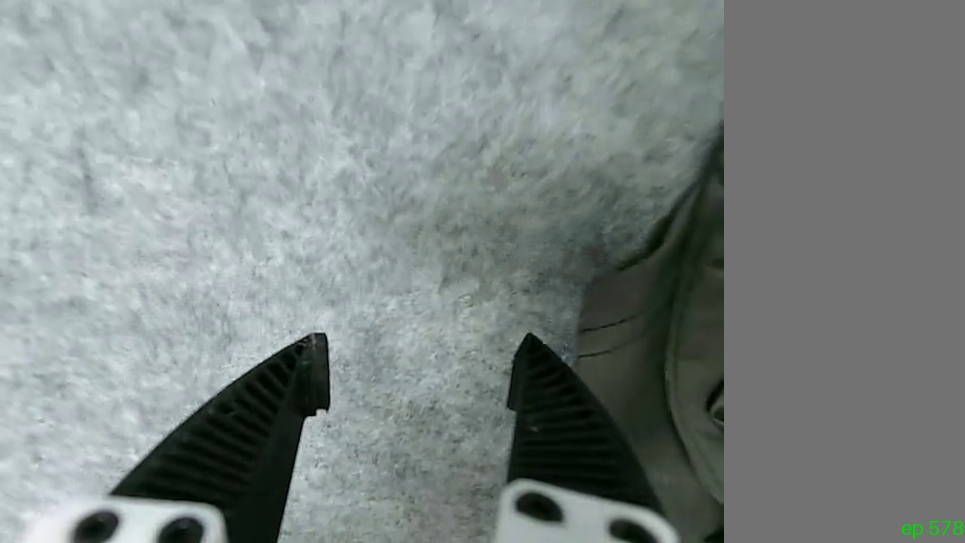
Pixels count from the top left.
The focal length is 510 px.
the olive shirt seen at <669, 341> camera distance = 6.2 inches
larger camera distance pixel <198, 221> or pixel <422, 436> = Pixel <422, 436>
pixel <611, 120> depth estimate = 5.1 inches
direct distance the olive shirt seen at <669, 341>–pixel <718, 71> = 3.1 inches
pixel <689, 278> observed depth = 5.8 inches
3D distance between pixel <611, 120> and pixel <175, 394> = 6.0 inches
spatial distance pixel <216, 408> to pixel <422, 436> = 3.9 inches
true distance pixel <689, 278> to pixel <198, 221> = 5.5 inches
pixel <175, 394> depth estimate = 6.8 inches
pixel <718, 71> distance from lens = 4.8 inches
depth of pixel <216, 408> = 3.9 inches
